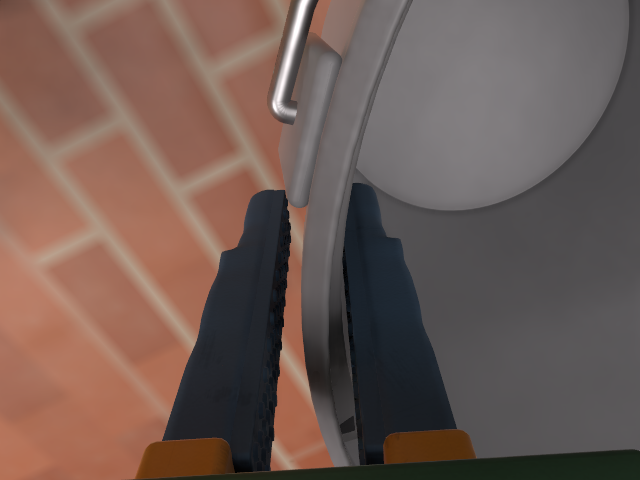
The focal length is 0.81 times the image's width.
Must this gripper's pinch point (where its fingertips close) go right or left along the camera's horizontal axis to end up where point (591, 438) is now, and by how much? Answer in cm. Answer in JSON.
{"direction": "right", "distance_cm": 11.9}

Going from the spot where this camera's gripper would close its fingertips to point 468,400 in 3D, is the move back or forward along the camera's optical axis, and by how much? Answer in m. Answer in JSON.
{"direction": "forward", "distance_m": 0.053}

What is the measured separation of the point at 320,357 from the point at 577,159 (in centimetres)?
33.8

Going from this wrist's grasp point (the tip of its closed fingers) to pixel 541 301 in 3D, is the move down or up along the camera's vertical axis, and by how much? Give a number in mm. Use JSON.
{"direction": "down", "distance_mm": 45}

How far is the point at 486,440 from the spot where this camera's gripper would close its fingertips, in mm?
117

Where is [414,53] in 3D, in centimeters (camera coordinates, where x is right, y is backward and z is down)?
(5.9, -32.9, -11.7)

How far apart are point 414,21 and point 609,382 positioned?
0.23 meters

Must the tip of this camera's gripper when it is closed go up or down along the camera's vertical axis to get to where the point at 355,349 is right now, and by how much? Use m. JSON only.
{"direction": "down", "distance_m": 0.029}

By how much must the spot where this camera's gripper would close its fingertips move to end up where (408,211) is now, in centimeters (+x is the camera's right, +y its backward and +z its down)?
(6.4, -19.7, -1.0)

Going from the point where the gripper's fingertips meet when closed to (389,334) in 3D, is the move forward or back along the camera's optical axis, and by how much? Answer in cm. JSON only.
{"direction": "back", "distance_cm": 7.1}

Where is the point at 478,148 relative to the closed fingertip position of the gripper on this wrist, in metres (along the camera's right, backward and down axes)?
(0.112, -0.196, -0.054)

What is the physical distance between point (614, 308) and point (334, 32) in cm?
21.2

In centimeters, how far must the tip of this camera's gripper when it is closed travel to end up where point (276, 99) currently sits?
7.8

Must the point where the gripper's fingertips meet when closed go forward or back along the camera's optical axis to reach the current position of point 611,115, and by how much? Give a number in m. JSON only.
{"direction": "forward", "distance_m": 0.189}

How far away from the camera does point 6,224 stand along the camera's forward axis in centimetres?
77.0

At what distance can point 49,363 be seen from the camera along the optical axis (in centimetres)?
89.4

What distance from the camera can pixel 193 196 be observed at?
0.79 metres

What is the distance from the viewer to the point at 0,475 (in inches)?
39.31

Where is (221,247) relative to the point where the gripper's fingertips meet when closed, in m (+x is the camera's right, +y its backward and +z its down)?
(-0.156, -0.667, 0.021)

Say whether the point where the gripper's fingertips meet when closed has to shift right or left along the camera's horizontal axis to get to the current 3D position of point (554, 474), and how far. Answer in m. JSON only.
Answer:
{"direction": "right", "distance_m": 0.028}
